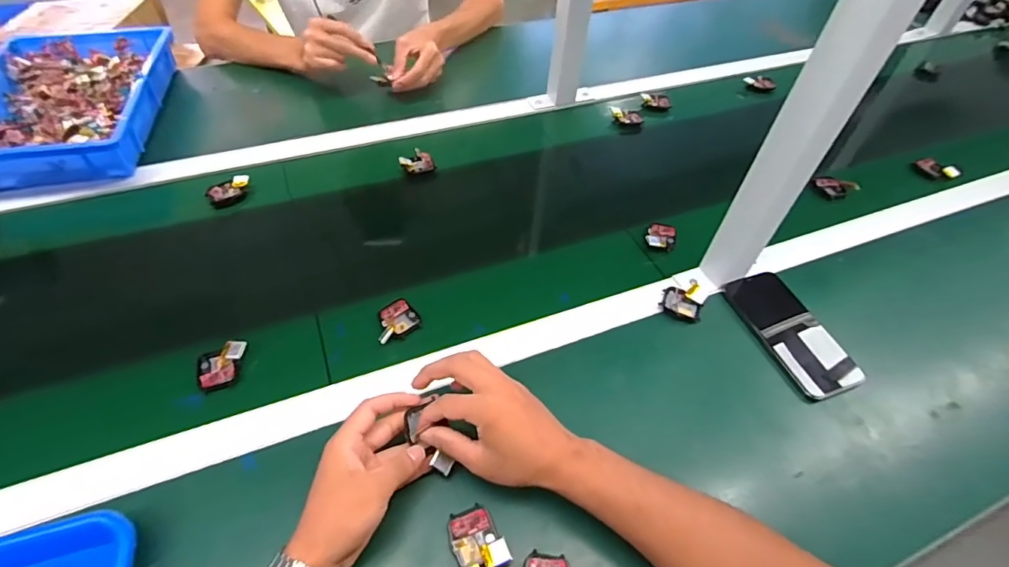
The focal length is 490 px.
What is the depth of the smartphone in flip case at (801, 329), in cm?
56.3
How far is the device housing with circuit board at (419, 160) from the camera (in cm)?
73.1
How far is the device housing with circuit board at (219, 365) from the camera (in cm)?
50.5
